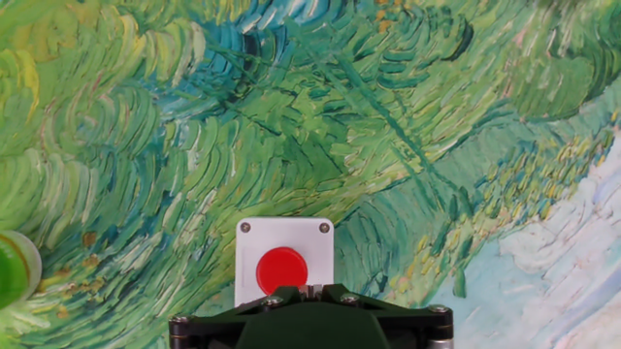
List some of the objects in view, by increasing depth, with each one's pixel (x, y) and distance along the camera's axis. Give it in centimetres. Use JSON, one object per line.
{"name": "white box red button", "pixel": [272, 252], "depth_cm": 29.6}
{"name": "green round container", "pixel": [20, 263], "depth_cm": 35.4}

